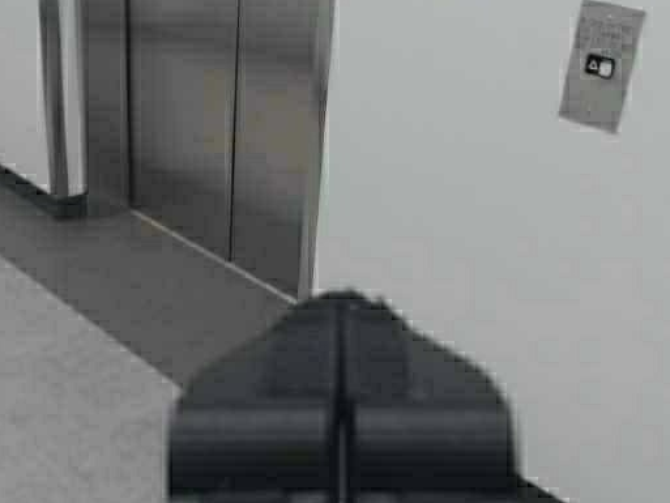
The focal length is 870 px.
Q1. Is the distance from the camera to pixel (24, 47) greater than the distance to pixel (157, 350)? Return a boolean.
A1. true

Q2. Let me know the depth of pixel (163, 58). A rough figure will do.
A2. 2.7 metres

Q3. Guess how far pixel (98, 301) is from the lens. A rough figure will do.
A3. 2.5 metres

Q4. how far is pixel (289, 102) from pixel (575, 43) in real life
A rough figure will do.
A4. 1.0 metres

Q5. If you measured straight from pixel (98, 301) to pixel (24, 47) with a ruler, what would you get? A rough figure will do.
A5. 0.9 metres

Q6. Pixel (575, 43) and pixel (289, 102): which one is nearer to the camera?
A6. pixel (575, 43)

